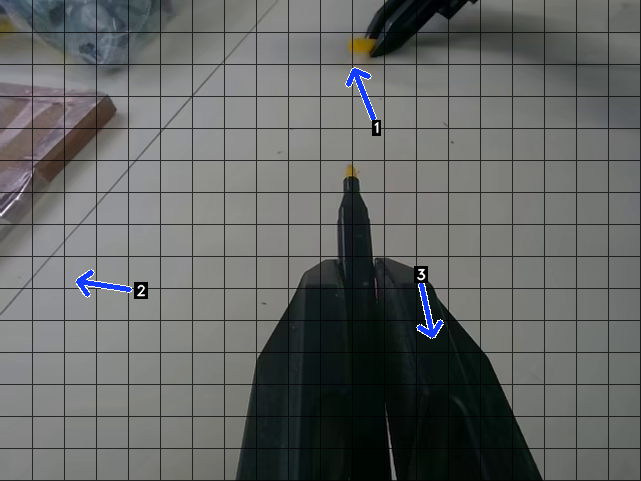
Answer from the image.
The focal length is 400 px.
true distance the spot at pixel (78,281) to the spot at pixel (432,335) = 0.238 m.
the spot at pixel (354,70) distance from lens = 0.342 m.
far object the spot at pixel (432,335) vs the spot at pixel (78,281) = The spot at pixel (78,281).
